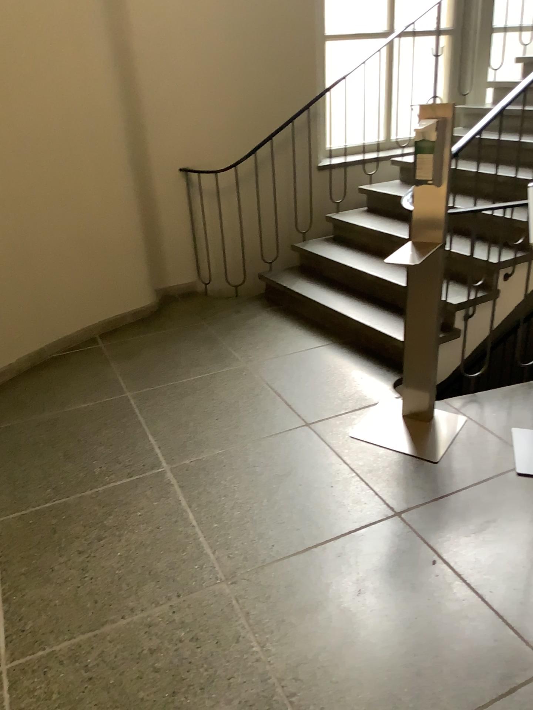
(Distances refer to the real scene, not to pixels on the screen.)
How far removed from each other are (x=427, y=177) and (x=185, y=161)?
2.34 metres

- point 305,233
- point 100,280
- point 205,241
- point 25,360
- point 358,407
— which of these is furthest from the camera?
point 305,233

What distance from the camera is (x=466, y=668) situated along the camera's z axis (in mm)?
1592

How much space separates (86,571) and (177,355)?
5.57 feet

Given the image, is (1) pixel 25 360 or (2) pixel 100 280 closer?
(1) pixel 25 360

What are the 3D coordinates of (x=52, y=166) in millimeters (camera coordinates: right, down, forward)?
(-1212, -1032, 3355)

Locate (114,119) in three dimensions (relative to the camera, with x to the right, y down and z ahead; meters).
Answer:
(-0.93, -1.40, 3.62)

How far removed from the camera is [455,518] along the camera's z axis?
211cm

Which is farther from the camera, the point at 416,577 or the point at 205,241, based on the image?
the point at 205,241

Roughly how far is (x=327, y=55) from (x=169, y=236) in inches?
74.8

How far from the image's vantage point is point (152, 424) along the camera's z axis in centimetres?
281

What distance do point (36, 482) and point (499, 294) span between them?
2511 millimetres

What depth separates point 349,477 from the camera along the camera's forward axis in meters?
2.37

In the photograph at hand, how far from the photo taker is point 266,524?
2.14 meters

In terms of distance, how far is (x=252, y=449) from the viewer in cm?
258

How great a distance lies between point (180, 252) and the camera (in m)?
4.38

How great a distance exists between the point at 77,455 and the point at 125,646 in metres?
1.07

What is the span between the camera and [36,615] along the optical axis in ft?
5.96

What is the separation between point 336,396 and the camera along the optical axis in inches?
117

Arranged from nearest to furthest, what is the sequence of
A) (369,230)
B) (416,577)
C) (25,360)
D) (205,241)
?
(416,577)
(25,360)
(369,230)
(205,241)

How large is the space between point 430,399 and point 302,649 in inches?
55.6

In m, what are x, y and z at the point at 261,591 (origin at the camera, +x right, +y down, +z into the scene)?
(-0.01, 0.77, 1.86)
